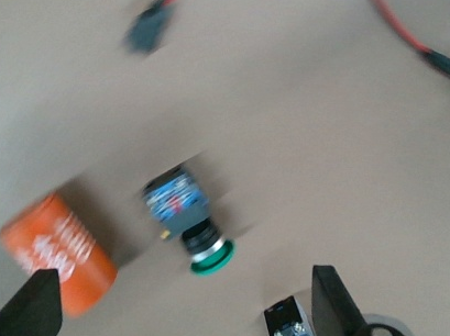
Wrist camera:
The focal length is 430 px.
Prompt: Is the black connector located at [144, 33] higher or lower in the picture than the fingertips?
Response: Higher

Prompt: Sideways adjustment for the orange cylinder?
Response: 10.7 centimeters left

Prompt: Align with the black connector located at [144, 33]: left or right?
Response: Left

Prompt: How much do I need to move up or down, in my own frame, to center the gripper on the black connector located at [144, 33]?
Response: 10.7 centimeters up

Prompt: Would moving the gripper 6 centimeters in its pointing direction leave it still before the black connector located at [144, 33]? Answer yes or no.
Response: Yes

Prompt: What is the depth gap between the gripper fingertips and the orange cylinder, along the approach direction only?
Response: 12.3 centimeters

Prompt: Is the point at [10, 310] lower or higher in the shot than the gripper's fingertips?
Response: Lower

